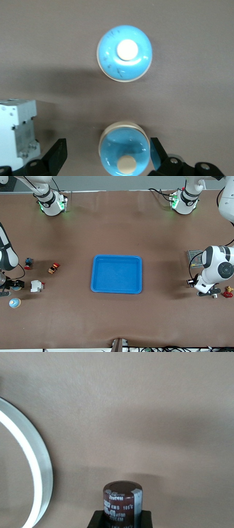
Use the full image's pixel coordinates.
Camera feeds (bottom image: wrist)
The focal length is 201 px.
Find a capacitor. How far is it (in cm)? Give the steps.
Pixel: (121, 515)
Endpoints: (105, 516), (140, 516)
Size in the image = 140 - 105 = 35 px
True size ≈ 2.7 cm
Depth = focal length * true size / size in the image = 201 * 2.7 / 35 = 15.5 cm
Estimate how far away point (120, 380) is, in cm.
17.9
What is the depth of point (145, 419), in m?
0.18
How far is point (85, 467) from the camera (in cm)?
19.9
